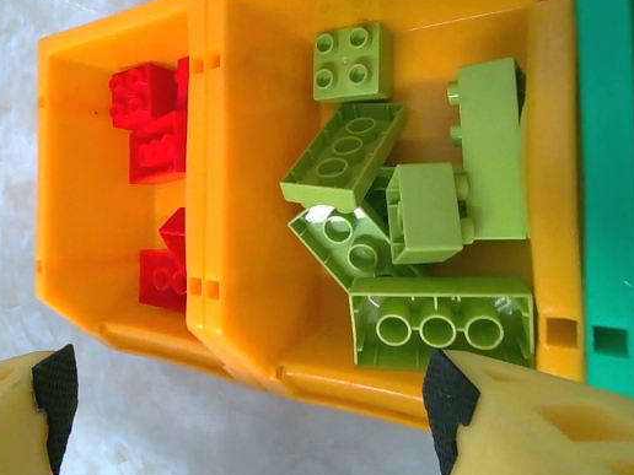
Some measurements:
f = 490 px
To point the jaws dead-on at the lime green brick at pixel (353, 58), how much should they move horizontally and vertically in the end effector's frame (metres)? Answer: 0.047 right and 0.034 up
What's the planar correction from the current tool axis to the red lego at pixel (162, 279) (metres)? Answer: 0.048 left and 0.094 down
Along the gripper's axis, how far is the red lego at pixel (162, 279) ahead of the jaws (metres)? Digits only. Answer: 0.161
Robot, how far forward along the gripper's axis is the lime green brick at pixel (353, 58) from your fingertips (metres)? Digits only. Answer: 0.148
